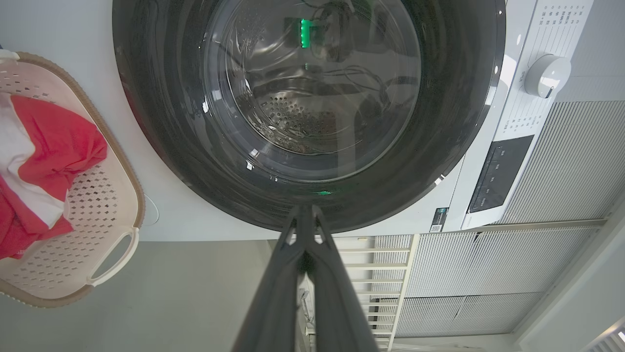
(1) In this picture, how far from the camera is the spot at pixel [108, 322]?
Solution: 0.503 m.
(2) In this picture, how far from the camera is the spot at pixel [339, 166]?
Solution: 0.424 m.
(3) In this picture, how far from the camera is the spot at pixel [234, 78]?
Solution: 0.349 m.
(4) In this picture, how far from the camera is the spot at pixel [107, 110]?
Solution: 0.368 m.
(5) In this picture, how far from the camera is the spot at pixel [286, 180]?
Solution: 0.436 m.
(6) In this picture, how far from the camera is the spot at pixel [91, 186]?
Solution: 0.400 m.
